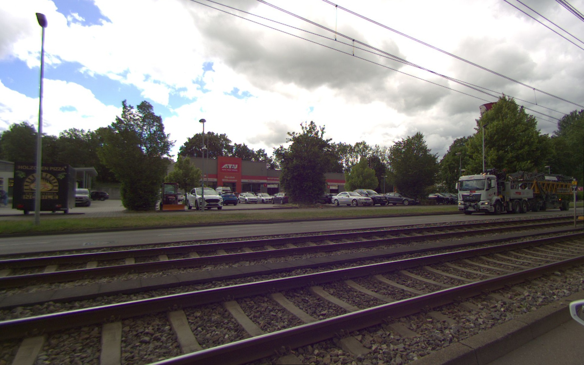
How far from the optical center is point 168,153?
21195 millimetres

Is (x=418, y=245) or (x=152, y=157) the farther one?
(x=152, y=157)

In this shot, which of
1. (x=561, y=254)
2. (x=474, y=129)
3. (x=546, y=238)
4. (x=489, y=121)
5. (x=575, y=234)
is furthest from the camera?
(x=474, y=129)

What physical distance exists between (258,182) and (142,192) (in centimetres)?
4830

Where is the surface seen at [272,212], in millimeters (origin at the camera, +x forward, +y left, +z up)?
(18453, 1348, -1669)

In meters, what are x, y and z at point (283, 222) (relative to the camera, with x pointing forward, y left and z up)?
(14.84, 0.53, -1.82)

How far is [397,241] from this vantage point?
8.29 metres

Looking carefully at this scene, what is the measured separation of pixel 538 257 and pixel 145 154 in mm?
20740

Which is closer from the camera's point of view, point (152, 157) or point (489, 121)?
point (152, 157)

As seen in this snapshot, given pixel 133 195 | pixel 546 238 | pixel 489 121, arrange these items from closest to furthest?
pixel 546 238 → pixel 133 195 → pixel 489 121

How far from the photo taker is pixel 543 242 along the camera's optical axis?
332 inches

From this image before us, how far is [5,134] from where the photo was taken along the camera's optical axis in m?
71.8

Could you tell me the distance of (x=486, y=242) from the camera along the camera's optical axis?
28.0 feet

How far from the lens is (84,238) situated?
925 centimetres

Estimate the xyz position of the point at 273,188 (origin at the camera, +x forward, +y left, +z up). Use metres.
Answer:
(79.66, 5.40, -0.90)

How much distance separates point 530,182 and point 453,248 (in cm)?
2874

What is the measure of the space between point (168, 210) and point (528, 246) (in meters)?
17.2

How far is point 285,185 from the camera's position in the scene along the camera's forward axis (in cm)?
2797

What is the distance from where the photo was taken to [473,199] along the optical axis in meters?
23.8

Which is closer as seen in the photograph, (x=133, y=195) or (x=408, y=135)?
(x=133, y=195)

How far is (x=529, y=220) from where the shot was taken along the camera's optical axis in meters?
15.1

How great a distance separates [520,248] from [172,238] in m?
9.64

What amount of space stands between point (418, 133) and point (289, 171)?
57.5 ft
